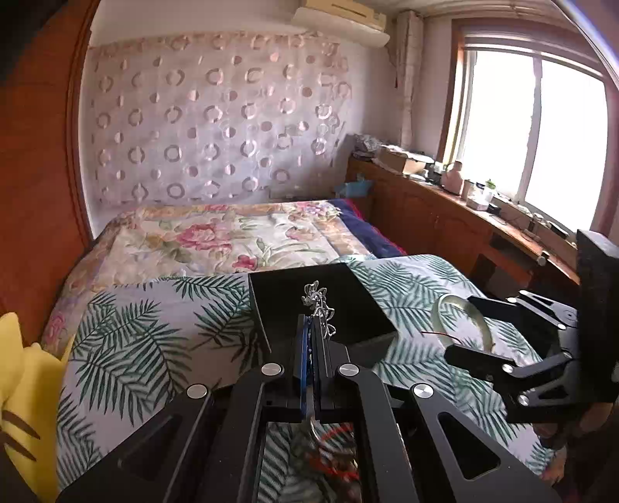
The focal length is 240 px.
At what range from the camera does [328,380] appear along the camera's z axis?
0.076m

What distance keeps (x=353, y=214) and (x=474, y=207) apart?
778mm

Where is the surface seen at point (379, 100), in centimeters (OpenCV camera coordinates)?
(69.2, -160.3, 186.9)

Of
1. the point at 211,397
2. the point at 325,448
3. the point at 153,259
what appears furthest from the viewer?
the point at 153,259

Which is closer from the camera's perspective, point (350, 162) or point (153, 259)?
point (153, 259)

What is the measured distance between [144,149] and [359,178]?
1.870 metres

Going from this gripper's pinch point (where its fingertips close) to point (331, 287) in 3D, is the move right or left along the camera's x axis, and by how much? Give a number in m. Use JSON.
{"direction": "right", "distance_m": 0.029}

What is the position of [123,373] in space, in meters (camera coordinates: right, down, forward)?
(-0.204, 0.121, 0.180)

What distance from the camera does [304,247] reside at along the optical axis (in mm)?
1010

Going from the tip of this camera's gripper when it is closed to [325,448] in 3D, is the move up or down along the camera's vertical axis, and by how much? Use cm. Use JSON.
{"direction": "down", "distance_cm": 12.8}

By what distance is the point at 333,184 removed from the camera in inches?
86.47

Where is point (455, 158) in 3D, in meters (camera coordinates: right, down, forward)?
(1.242, -0.893, 1.608)

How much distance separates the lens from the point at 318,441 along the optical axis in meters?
0.168

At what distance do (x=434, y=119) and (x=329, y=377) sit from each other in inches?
87.84

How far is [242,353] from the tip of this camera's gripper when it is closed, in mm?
146

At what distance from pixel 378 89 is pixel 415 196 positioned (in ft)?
4.168

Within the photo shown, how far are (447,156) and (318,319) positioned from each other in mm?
2106

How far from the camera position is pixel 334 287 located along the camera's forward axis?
1.013ft

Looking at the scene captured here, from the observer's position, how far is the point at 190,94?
131.7 cm

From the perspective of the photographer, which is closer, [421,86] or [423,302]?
[423,302]

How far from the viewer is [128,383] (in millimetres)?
173

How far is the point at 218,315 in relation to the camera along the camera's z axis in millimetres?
280

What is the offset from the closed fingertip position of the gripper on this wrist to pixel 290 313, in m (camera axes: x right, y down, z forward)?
(-0.023, 0.027, 0.157)

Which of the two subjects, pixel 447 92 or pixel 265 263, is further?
pixel 447 92

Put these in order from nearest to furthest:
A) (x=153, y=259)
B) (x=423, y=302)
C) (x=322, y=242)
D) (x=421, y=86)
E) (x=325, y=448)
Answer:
(x=325, y=448) < (x=423, y=302) < (x=153, y=259) < (x=322, y=242) < (x=421, y=86)

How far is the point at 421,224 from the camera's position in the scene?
1.484m

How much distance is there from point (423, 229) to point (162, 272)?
1.517m
